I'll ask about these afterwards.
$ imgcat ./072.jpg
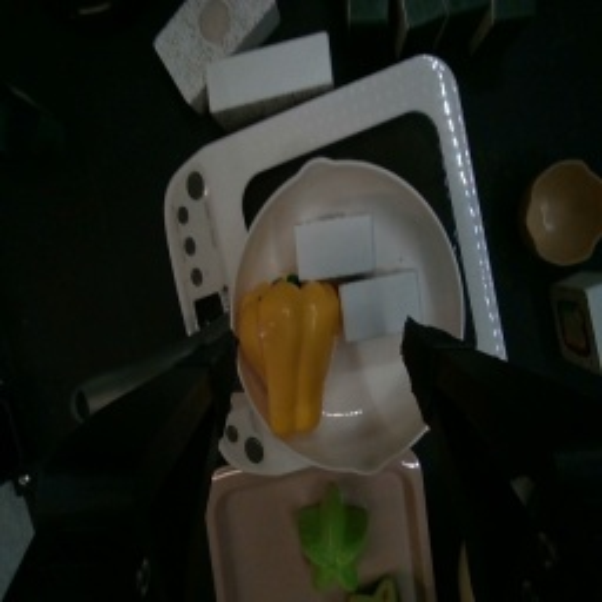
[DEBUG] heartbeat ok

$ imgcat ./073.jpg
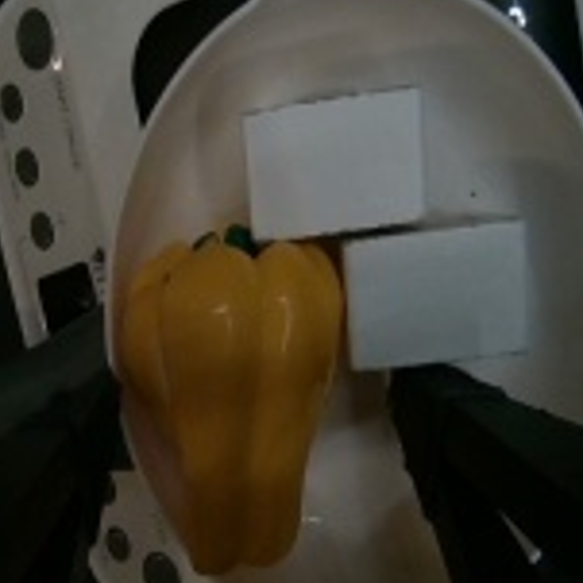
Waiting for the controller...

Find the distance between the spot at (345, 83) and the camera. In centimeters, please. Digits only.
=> 14.9
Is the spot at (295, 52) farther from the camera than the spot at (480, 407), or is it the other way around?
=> spot at (295, 52)
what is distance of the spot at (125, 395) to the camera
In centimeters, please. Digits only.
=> 13.9
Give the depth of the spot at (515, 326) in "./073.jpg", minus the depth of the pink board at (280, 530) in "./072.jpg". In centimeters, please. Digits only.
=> -12.3
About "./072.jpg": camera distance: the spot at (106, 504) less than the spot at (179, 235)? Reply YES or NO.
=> YES
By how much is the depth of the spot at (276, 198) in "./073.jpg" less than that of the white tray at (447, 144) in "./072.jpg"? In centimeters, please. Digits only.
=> 6.9
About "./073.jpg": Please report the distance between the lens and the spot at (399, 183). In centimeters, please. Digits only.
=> 13.6
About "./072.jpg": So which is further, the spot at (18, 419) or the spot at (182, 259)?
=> spot at (18, 419)
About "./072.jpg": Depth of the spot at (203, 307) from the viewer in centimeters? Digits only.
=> 23.1
